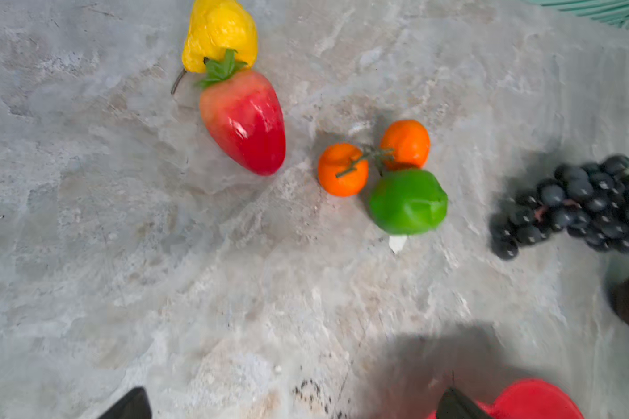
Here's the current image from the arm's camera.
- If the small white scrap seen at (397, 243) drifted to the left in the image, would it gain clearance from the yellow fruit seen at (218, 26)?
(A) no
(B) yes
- A
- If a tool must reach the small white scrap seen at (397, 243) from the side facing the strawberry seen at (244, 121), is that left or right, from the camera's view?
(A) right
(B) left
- B
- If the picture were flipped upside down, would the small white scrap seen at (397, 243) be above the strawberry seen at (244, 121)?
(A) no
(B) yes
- B
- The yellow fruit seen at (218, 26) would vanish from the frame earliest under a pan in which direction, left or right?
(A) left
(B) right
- B
